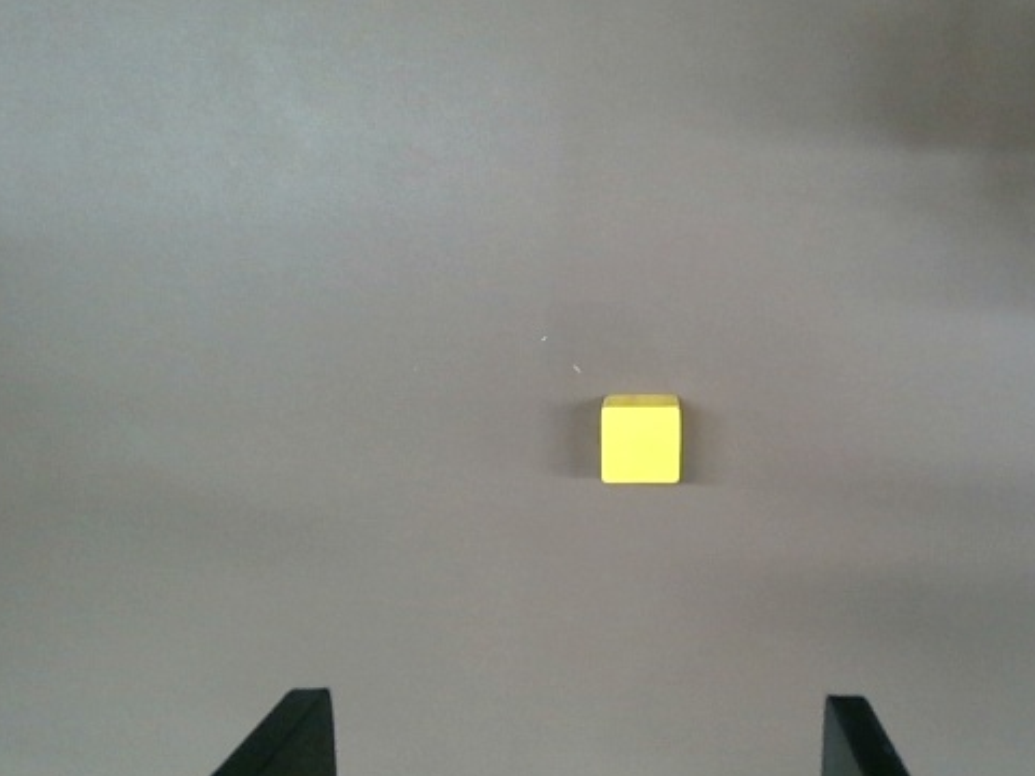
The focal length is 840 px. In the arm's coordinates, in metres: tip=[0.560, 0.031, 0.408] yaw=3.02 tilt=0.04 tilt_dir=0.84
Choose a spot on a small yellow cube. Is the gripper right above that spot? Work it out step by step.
Small yellow cube: pixel (639, 421)
Spot straight below the gripper: (630, 425)
Error right in the image ≈ 0.006 m
Error up in the image ≈ 0.003 m
Image right, in the arm's axes = (cos(yaw), sin(yaw)) = (cos(3.02), sin(3.02)) = (-0.993, 0.121)
Image up, in the arm's axes = (-sin(yaw), cos(yaw)) = (-0.121, -0.993)
Move = error right × image right + error up × image up = 0.006 × (-0.993, 0.121) + 0.003 × (-0.121, -0.993) = (-0.006, -0.002) m
New position = tip + move = (0.560, 0.031) + (-0.006, -0.002) = (0.554, 0.029) m
Length of the move = √((-0.006)² + (-0.002)²) = 0.006 m
Lined up (within 0.02 m)? 0.006 < 0.02, so yes
